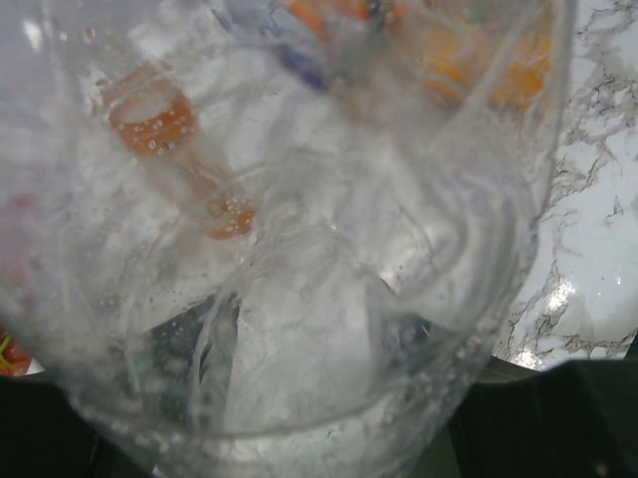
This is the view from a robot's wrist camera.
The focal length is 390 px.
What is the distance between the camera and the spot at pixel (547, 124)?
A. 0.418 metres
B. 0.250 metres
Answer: A
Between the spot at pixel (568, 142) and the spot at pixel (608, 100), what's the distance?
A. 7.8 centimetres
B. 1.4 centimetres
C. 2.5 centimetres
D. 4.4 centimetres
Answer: A
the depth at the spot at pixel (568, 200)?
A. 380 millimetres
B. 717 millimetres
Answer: A
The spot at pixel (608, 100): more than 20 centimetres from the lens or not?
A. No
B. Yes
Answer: B
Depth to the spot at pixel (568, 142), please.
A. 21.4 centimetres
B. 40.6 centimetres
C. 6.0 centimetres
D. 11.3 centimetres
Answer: B
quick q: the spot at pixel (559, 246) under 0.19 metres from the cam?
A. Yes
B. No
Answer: B
